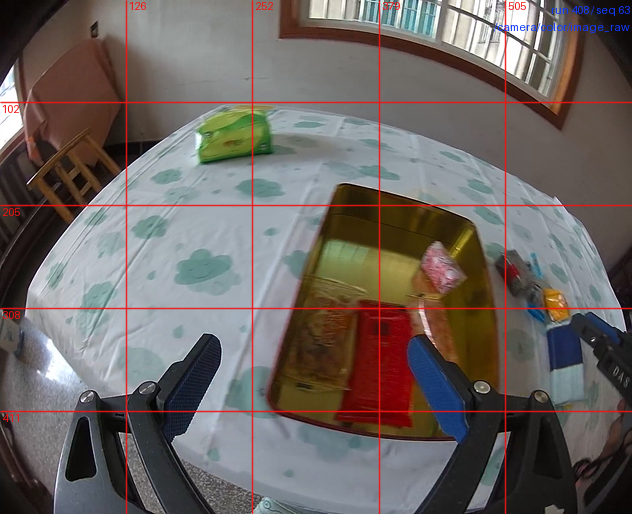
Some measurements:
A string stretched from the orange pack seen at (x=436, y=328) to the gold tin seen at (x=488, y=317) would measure 5.6 cm.
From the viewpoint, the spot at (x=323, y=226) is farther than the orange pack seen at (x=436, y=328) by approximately 3.7 cm.
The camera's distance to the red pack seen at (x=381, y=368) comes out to 18.0 cm.
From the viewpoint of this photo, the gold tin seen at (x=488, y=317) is 18.1 cm away.
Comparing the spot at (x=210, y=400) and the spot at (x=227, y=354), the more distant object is the spot at (x=227, y=354).
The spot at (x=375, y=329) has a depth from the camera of 20.0 cm.
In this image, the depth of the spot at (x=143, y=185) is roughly 33.4 cm.
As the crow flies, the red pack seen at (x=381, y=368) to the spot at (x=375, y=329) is 3.5 cm.
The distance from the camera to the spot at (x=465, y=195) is 36.7 cm.
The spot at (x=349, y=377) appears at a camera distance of 17.5 cm.
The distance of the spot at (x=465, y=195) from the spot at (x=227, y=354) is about 44.3 cm.
